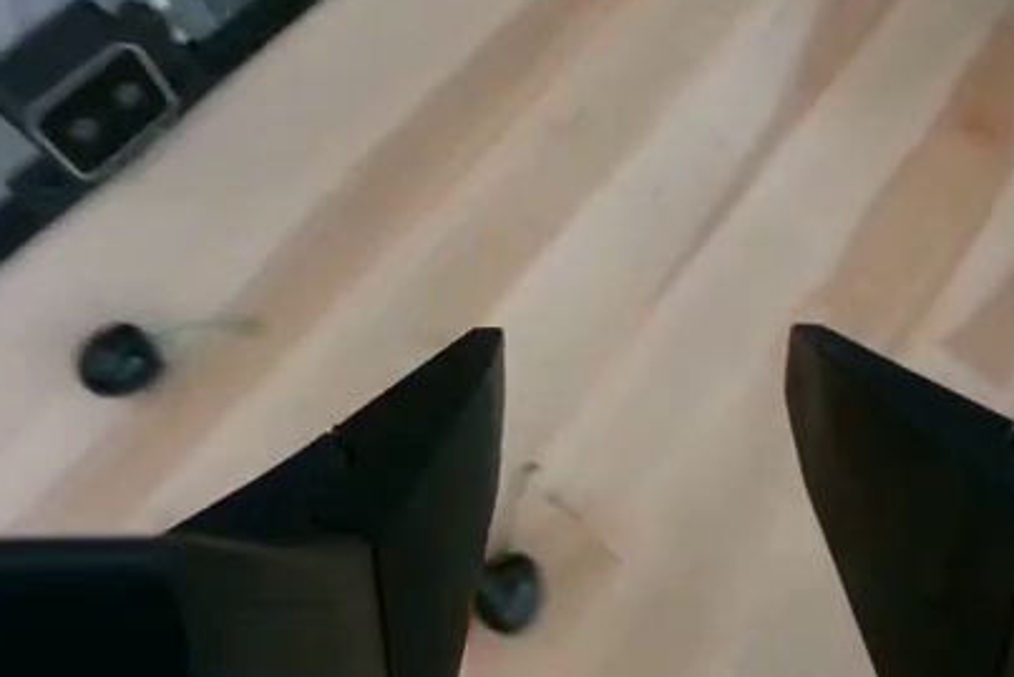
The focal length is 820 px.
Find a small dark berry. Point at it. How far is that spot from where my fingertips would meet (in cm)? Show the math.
Where the fingertips would meet: pixel (663, 373), depth: about 10.9 cm
Small dark berry: pixel (509, 590), depth: about 25.0 cm
Forward = object depth - fingertip depth = 25.0 - 10.9 = 14.1 cm
Right of the fingertips: about -3.3 cm
Down from the fingertips: about 9.1 cm
Total distance = sqrt(forward^2 + right^2 + down^2) = sqrt(14.1^2 + (-3.3)^2 + 9.1^2) = 17.1 cm
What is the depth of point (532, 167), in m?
0.323
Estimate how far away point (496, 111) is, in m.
0.330
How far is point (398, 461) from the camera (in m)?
0.069
